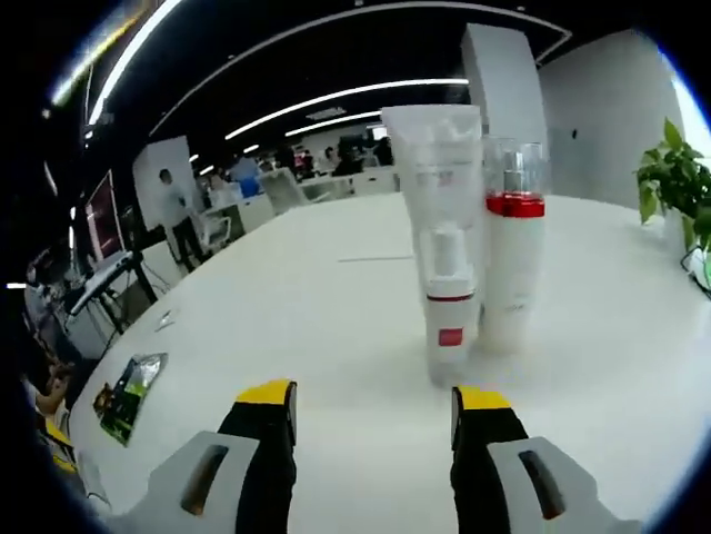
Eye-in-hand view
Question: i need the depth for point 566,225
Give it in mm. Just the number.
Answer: 410

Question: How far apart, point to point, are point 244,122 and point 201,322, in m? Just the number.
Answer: 5.325

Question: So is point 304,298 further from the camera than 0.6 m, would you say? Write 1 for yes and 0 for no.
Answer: 0

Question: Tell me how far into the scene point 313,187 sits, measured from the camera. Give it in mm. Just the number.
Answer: 2256

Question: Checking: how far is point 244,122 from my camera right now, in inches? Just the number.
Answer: 143.1

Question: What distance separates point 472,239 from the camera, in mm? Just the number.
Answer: 133

